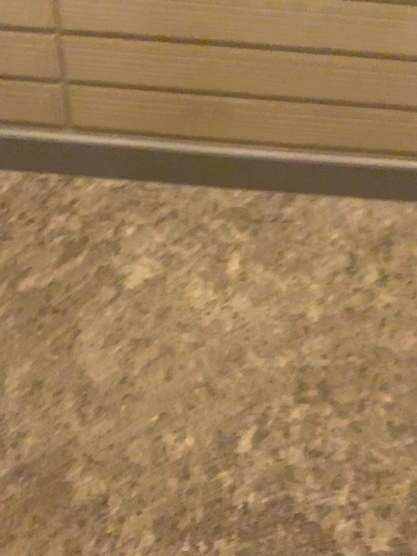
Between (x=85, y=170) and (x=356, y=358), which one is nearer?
(x=356, y=358)

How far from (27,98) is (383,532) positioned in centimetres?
319

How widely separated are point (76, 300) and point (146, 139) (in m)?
1.37

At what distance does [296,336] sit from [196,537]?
112 cm

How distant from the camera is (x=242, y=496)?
1897mm

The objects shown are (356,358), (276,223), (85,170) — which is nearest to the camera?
(356,358)

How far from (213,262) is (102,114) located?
1.30 meters

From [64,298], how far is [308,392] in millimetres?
1333

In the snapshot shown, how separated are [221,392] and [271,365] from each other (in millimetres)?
297

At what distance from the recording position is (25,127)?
350cm

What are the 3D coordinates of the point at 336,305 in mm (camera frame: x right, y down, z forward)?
(699, 151, 2798)

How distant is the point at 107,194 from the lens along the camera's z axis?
3573 millimetres

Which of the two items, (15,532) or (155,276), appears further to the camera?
(155,276)

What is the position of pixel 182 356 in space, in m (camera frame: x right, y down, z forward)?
(-0.12, 0.37, 2.43)

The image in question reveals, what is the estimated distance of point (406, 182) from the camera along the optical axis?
3.64 meters

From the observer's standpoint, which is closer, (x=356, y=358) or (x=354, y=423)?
(x=354, y=423)

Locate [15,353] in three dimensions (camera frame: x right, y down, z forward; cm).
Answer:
(-89, 35, 237)

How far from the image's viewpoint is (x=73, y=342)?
2455mm

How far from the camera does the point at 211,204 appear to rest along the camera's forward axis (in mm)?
3554

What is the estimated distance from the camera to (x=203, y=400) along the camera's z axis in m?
2.23

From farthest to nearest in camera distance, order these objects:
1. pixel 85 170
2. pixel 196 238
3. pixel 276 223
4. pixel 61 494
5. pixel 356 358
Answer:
pixel 85 170, pixel 276 223, pixel 196 238, pixel 356 358, pixel 61 494

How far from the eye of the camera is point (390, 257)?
3209 mm

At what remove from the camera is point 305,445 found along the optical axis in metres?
2.08
